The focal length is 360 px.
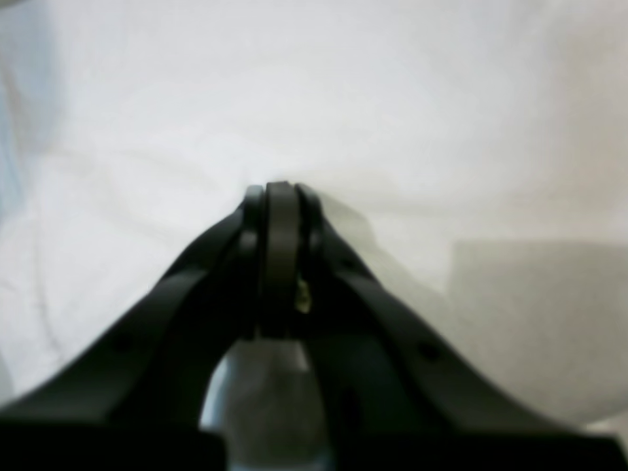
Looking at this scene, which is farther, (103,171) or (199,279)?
(103,171)

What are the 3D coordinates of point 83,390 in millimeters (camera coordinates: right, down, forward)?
(-35, 23, 50)

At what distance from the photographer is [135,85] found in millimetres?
135

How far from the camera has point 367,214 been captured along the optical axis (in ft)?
0.437

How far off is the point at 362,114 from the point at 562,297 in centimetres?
9.2

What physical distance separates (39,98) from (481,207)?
0.578 ft

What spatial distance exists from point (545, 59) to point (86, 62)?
16.6cm

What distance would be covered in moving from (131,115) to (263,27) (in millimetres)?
62

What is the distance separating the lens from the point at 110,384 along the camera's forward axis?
5.1 centimetres

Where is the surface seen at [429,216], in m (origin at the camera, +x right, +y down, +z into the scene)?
(0.040, -0.007, 0.130)

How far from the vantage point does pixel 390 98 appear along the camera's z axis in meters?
0.129

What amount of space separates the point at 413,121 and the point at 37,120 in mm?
149

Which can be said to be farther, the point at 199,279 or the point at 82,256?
the point at 82,256

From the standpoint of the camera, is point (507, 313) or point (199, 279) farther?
point (507, 313)

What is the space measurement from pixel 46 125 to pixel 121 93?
35 mm

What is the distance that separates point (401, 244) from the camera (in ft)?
0.433

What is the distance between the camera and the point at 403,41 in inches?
4.99

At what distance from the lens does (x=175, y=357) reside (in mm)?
69

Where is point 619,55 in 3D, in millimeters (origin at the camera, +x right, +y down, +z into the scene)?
(94, -56, 119)

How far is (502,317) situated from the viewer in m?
0.129

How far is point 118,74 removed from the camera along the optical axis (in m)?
0.134
